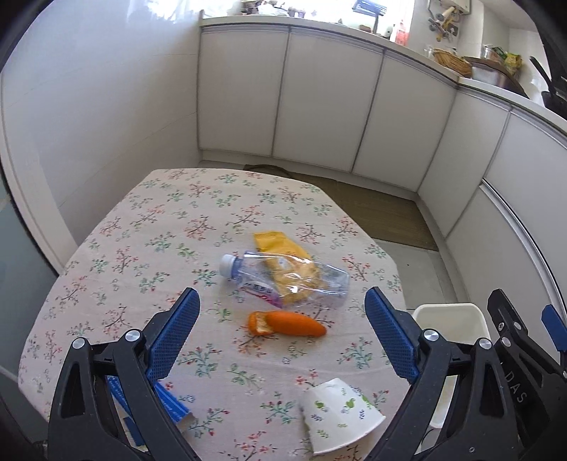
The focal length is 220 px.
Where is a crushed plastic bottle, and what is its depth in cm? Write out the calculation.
Location: (286, 281)
Opposite edges: (221, 275), (348, 287)
Apparent size = √((348 − 221)² + (287 − 275)²) = 128 px
True size ≈ 17.6 cm
Depth = focal length × true size / apparent size = 220 × 17.6 / 128 = 30.3 cm
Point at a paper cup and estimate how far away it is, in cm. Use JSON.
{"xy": [339, 415], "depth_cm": 16.1}
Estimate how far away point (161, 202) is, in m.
0.41
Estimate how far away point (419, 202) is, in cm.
105.0
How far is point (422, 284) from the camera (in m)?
0.68
